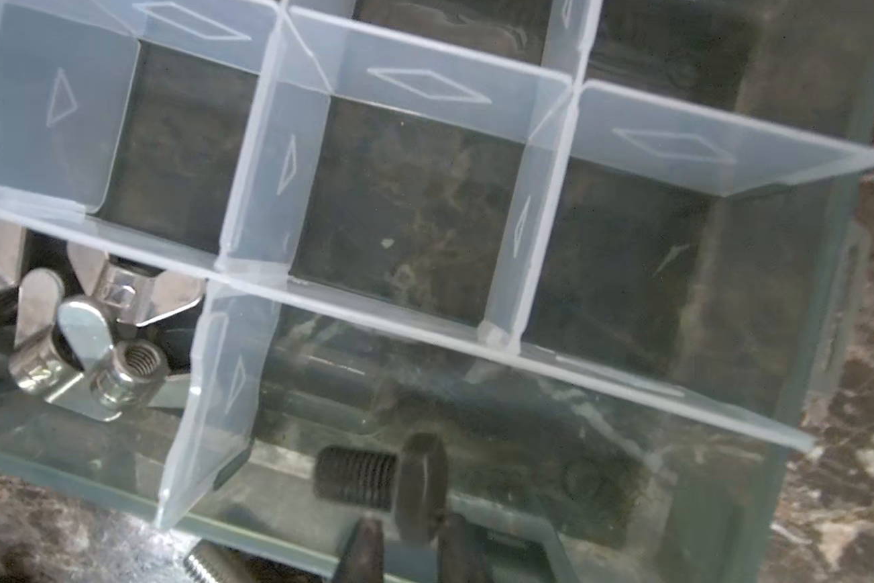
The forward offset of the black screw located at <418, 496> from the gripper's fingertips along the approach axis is 0.010 m.
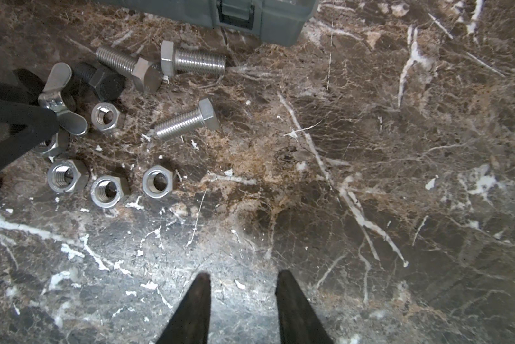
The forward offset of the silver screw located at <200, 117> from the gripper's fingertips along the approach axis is 0.102 m.
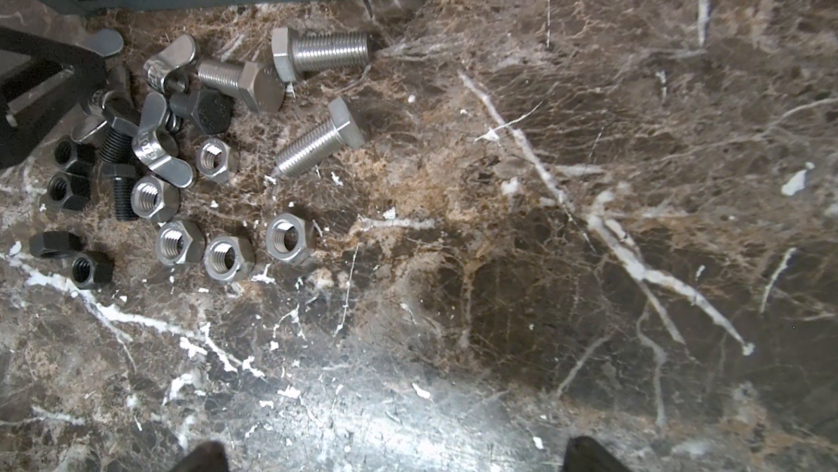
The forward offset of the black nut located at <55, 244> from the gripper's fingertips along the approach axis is 0.137 m.
